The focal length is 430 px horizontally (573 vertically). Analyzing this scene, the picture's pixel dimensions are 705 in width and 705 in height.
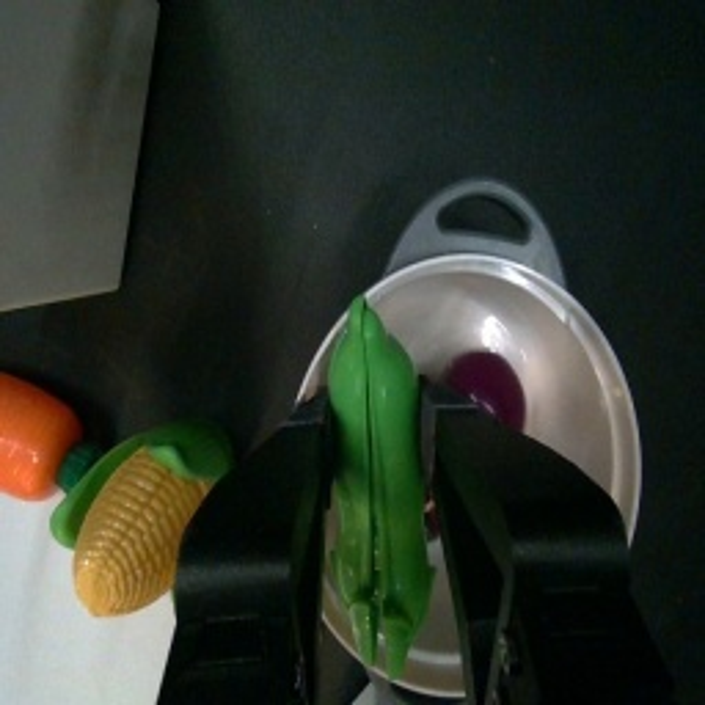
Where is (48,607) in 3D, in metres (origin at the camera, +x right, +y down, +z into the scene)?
(-0.152, 0.095, 0.212)

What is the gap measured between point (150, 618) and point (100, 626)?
0.086 feet

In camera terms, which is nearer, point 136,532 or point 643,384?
point 136,532

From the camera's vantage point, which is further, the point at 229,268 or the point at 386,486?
the point at 229,268

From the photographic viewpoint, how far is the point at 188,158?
18.1cm

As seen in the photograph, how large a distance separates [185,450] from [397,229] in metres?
0.104

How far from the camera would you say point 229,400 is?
0.193m

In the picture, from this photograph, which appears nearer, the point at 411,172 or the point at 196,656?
the point at 196,656

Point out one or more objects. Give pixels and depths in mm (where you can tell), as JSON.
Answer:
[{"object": "silver pot", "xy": [552, 359]}, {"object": "peas", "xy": [378, 483], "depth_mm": 117}, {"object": "corn", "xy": [133, 524], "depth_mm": 135}]

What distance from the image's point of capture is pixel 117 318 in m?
0.190

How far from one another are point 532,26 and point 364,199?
8.3cm

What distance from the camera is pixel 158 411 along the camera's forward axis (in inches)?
7.66

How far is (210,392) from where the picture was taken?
193 mm

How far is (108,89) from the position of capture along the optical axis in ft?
0.476

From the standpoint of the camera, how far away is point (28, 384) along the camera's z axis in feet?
0.591

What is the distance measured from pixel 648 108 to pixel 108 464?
23.4 centimetres

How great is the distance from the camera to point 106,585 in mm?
129

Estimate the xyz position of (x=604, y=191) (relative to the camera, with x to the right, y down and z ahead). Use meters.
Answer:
(0.103, -0.049, 0.177)
